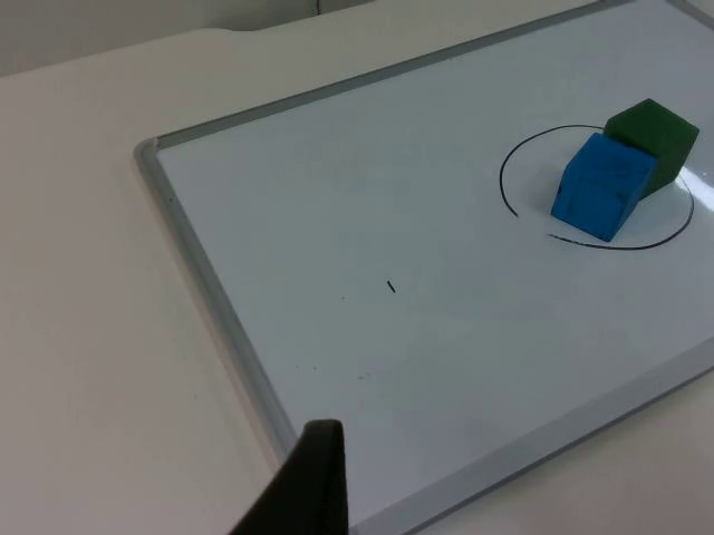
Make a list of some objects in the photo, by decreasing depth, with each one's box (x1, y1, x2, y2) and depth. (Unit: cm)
green cube: [605, 99, 699, 198]; 51.3 cm
whiteboard: [138, 0, 714, 535]; 50.6 cm
blue cube: [551, 134, 657, 242]; 48.1 cm

